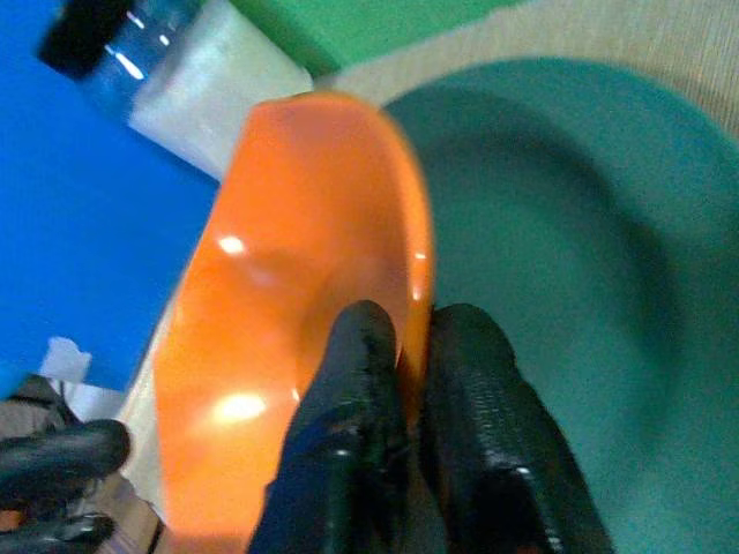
Please tell me the depth of the point at (603, 293) as seen from the camera. Reply in plain English. -> Close to 138mm.
Using depth, how far is the point at (142, 167) from the point at (315, 389)? Reply in plain English. -> I get 366mm.
By how much does the camera's distance to the point at (142, 167) exceed its distance to the point at (315, 389)? Reply in plain English. -> It's 307mm deeper.
what is distance between the point at (637, 146) and the point at (603, 293)
Reply in plain English. -> My estimate is 47mm.
